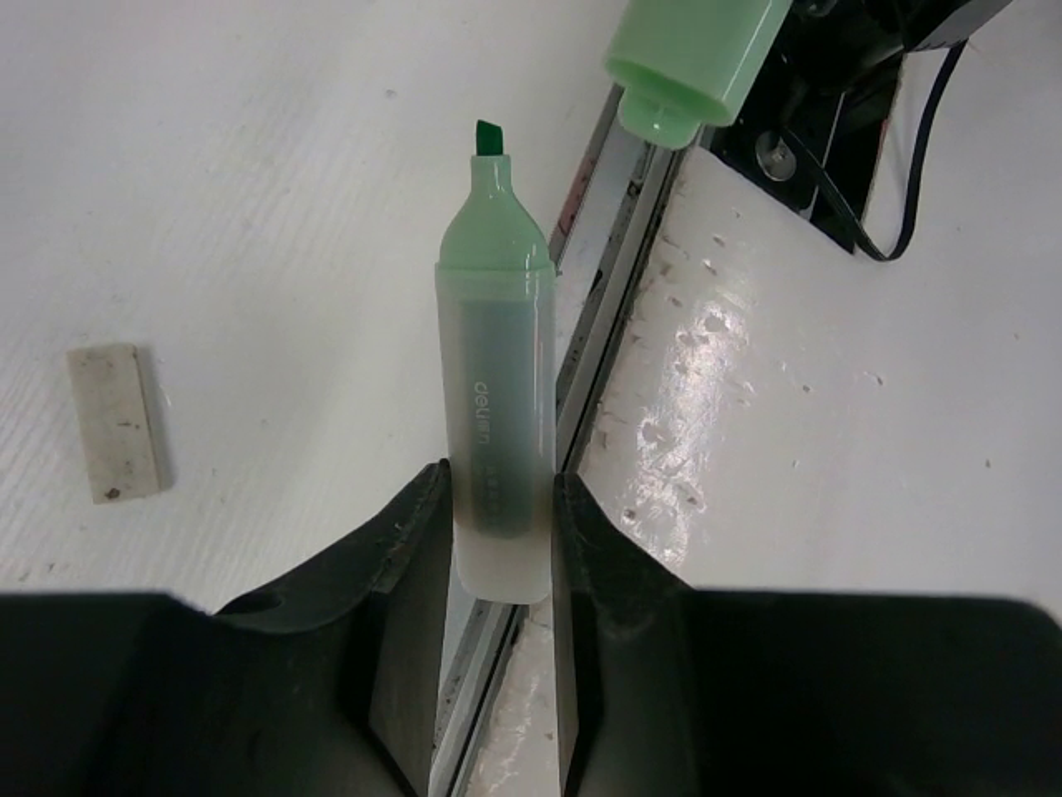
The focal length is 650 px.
Not the length, the width: how wide is the green marker at column 495, row 415, in centimetres? 2 centimeters
length the green marker at column 495, row 415 please
(Unit: centimetres) 10 centimeters
Tell me the distance from the camera to the green marker at column 495, row 415. (Unit: centimetres) 13 centimeters
How far from the camera would you say the metal rail at column 581, row 349 is, in centimetres? 33 centimeters
